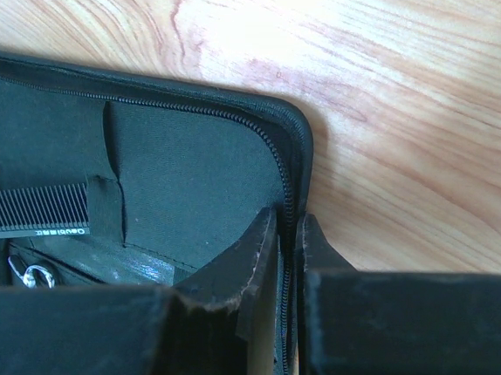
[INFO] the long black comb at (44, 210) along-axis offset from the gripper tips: 1.1 inches
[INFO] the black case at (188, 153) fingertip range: 2.0 inches
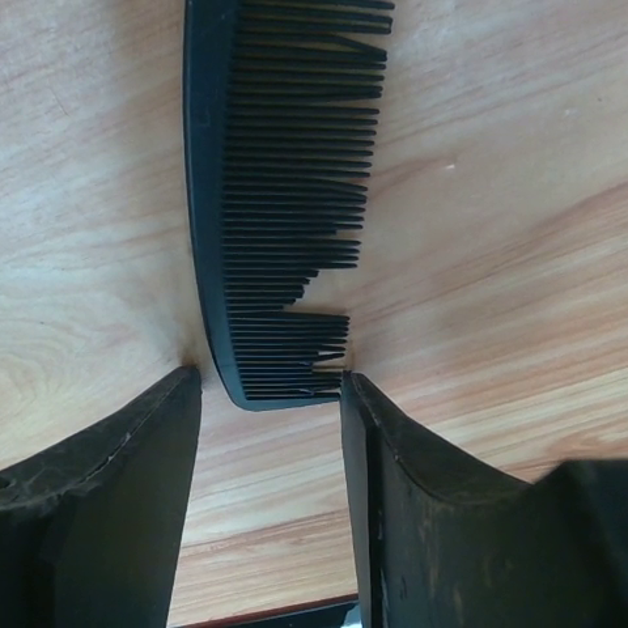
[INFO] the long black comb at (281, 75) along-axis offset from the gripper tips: 0.5 inches
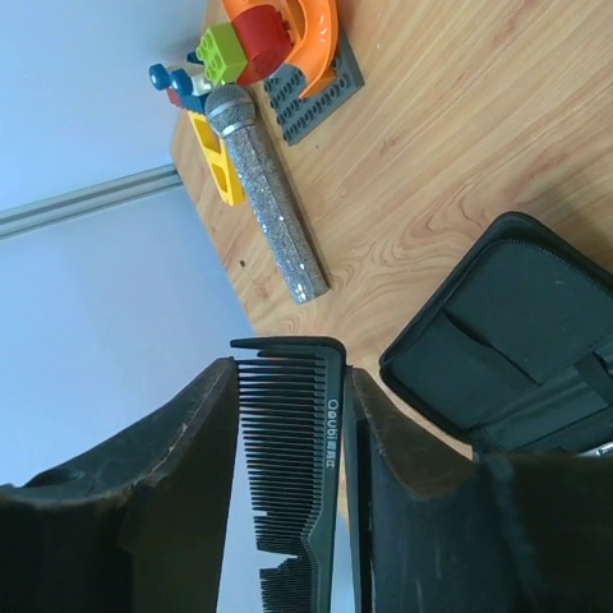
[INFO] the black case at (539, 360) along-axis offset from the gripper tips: 4.3 inches
